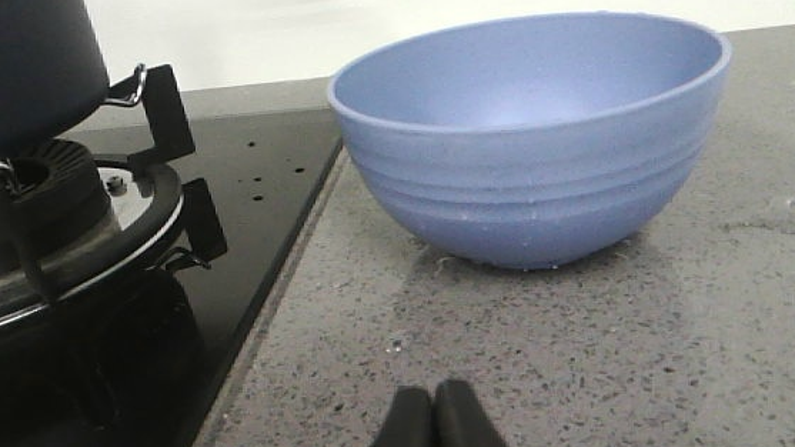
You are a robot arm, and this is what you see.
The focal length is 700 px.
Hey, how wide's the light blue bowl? 0.12 metres.
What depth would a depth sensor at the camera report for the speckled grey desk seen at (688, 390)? 0.21 metres.
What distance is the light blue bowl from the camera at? 0.20 metres.
